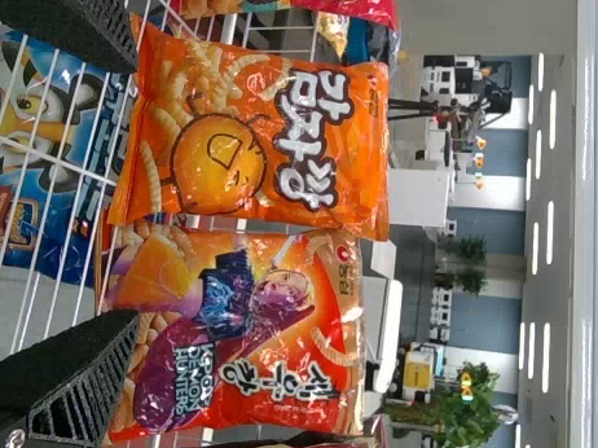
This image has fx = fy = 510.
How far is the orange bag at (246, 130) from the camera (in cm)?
42.4
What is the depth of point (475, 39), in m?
2.277
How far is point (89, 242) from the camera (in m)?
0.431
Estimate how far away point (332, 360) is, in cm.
41.0
